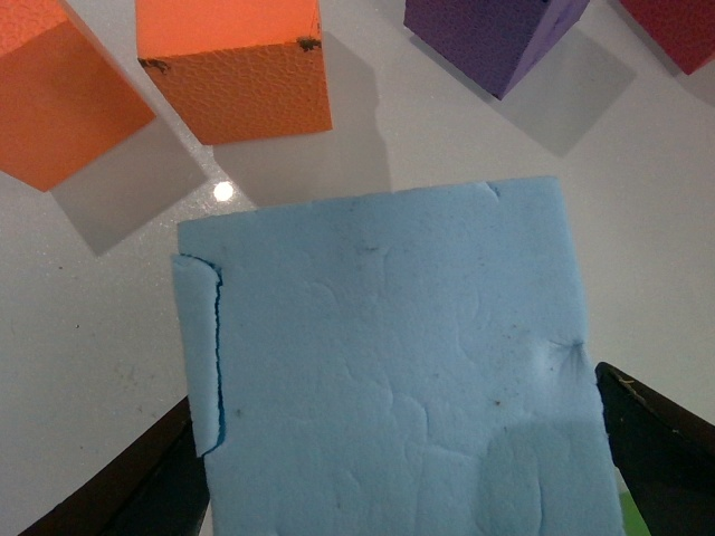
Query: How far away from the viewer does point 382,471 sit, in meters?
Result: 0.066m
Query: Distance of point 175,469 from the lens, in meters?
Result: 0.076m
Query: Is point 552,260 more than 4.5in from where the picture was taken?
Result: no
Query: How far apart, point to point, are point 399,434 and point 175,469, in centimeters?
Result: 4.0cm
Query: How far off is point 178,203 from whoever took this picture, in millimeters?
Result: 200mm
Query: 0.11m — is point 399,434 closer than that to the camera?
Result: yes
